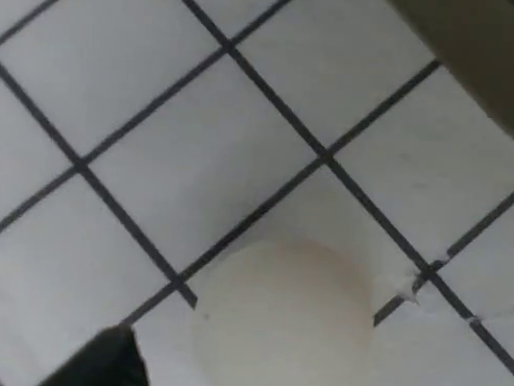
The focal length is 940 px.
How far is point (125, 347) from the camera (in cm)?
10.8
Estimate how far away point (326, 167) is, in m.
0.239
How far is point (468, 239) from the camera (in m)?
0.234
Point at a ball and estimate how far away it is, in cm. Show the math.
Position in the image: (285, 296)
Edges: (194, 332), (371, 332)
Span in pixels = 371 - 194 = 177 px
Physical span: about 4.1 cm
Depth = focal length * physical span / span in pixels = 940 * 4.1 / 177 = 21.8 cm
